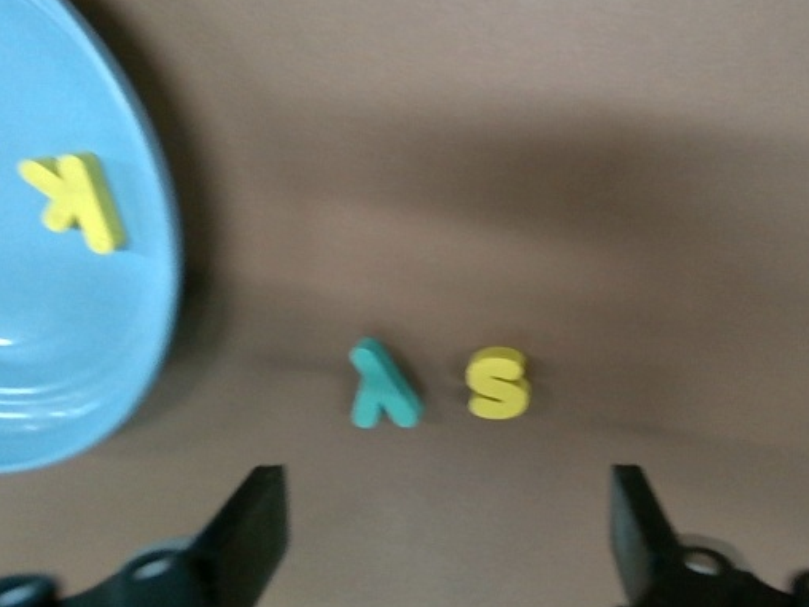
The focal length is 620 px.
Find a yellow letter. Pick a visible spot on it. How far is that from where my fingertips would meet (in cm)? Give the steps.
Where the fingertips would meet: at (448, 484), depth ≈ 16.4 cm
Yellow letter: at (494, 375), depth ≈ 21.0 cm
Forward = object depth - fingertip depth = 21.0 - 16.4 = 4.6 cm
Right of the fingertips ≈ 1.3 cm
Down from the fingertips ≈ -2.0 cm
Straight-line distance = sqrt(forward^2 + right^2 + down^2) = sqrt(4.6^2 + 1.3^2 + (-2.0)^2) = 5.2 cm
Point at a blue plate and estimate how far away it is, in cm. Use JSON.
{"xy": [74, 324], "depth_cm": 21.9}
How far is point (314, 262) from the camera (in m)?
0.210
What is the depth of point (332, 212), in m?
0.203
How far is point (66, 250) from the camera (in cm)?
21.1
